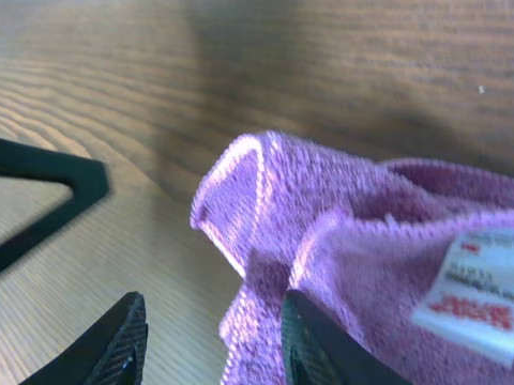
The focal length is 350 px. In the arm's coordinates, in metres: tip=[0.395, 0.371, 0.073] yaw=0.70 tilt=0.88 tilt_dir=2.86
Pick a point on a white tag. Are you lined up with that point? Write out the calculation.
White tag: at (477, 309)
Spot straight below the gripper: (264, 311)
Error right in the image ≈ 0.062 m
Error up in the image ≈ 0.001 m
Image right, in the arm's axes = (cos(yaw), sin(yaw)) = (cos(0.70), sin(0.70)) = (0.765, 0.644)
Image up, in the arm's axes = (-sin(yaw), cos(yaw)) = (-0.644, 0.765)
Move = error right · image right + error up · image up = 0.062 · (0.765, 0.644) + 0.001 · (-0.644, 0.765) = (0.047, 0.041) m
New position = tip + move = (0.395, 0.371) + (0.047, 0.041) = (0.442, 0.412) m
Length of the move = √(0.047² + 0.041²) = 0.062 m
Lined up (within 0.02 m)? 0.062 ≥ 0.02, so no
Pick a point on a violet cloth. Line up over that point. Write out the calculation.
Violet cloth: at (334, 225)
Spot straight below the gripper: (264, 311)
Error right in the image ≈ 0.030 m
Error up in the image ≈ 0.025 m
Image right, in the arm's axes = (cos(yaw), sin(yaw)) = (cos(0.70), sin(0.70)) = (0.765, 0.644)
Image up, in the arm's axes = (-sin(yaw), cos(yaw)) = (-0.644, 0.765)
Move = error right · image right + error up · image up = 0.030 · (0.765, 0.644) + 0.025 · (-0.644, 0.765) = (0.007, 0.038) m
New position = tip + move = (0.395, 0.371) + (0.007, 0.038) = (0.402, 0.409) m
Length of the move = √(0.007² + 0.038²) = 0.039 m
Lined up to begin with (within 0.02 m)? 0.039 ≥ 0.02, so no
